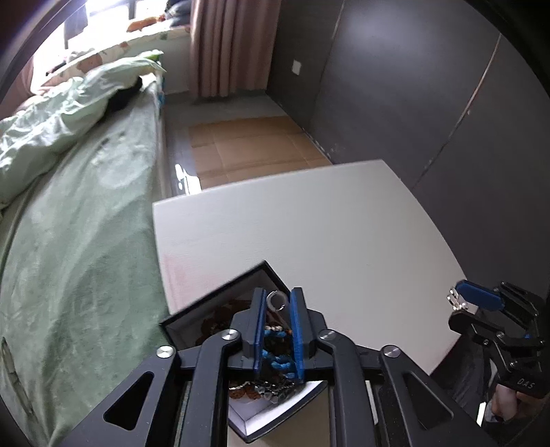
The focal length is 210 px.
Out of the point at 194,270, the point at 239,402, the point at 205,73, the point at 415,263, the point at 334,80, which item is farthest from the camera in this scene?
the point at 205,73

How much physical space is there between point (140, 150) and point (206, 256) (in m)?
0.282

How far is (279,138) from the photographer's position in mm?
1110

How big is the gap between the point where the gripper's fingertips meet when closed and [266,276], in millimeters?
48

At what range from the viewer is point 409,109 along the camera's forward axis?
534 millimetres

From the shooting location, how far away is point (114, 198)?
24.6 centimetres

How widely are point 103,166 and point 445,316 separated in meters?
0.630

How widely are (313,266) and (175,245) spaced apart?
0.163m

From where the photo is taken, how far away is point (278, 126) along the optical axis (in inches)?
46.55

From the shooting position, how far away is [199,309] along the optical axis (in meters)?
0.157

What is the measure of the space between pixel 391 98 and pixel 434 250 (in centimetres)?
64.6

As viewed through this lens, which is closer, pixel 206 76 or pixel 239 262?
pixel 239 262

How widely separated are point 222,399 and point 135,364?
17.6cm

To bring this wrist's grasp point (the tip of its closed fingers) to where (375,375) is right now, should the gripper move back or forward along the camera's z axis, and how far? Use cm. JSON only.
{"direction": "back", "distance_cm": 6.8}

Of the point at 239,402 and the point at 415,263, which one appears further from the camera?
the point at 415,263

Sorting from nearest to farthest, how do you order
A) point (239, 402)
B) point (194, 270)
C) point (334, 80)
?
1. point (239, 402)
2. point (194, 270)
3. point (334, 80)

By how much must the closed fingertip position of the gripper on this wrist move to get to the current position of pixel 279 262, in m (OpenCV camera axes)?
(0.003, -0.009, 0.108)

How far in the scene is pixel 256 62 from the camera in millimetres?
1125

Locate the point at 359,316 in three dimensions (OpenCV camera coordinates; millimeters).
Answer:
(94, 88, 218)

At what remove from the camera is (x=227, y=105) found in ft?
4.177

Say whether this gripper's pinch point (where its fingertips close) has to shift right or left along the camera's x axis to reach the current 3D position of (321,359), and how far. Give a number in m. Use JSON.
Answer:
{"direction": "right", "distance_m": 0.018}

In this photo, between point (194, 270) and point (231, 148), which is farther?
point (231, 148)

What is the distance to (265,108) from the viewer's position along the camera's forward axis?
4.293ft

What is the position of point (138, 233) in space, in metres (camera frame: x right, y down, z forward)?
(-0.178, -0.007, 0.230)

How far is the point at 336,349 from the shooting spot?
7.1 cm

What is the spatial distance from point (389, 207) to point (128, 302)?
39.4 centimetres

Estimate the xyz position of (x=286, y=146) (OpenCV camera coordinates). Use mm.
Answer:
(55, -499, 1071)
